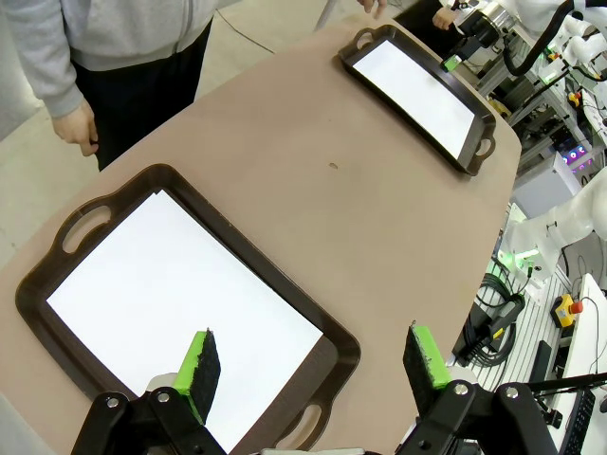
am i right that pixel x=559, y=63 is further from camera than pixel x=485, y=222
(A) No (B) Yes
B
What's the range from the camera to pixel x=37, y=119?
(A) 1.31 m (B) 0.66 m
A
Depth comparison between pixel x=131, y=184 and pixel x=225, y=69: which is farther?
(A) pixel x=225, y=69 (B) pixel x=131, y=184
A
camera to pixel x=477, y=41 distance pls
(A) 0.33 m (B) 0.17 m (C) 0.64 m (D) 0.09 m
C
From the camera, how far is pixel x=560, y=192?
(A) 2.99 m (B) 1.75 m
B
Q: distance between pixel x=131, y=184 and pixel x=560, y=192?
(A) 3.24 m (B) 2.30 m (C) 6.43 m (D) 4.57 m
B
